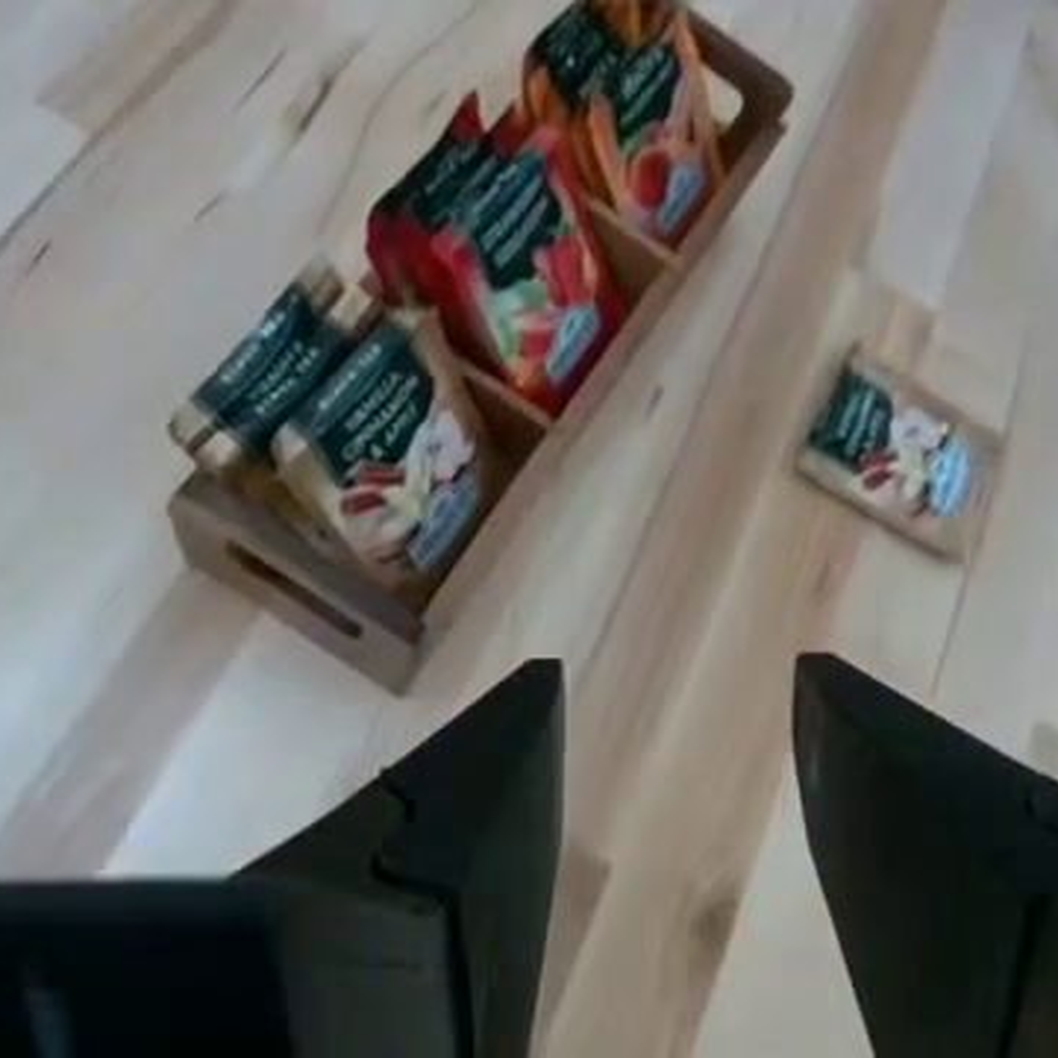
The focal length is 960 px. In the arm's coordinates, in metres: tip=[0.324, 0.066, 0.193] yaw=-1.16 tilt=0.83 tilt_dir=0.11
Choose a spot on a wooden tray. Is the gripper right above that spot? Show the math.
Wooden tray: at (310, 583)
Spot straight below the gripper: (436, 869)
Gap right in the picture ≈ -0.045 m
Gap up in the picture ≈ 0.059 m
Picture right, in the arm's axes = (cos(yaw), sin(yaw)) = (cos(-1.16), sin(-1.16)) = (0.399, -0.917)
Picture up, in the arm's axes = (-sin(yaw), cos(yaw)) = (0.917, 0.399)
Move = gap right × picture right + gap up × picture up = -0.045 × (0.399, -0.917) + 0.059 × (0.917, 0.399) = (0.036, 0.065) m
New position = tip + move = (0.324, 0.066) + (0.036, 0.065) = (0.360, 0.131) m
Length of the move = √(0.036² + 0.065²) = 0.074 m
Lined up (within 0.02 m)? 0.074 ≥ 0.02, so no
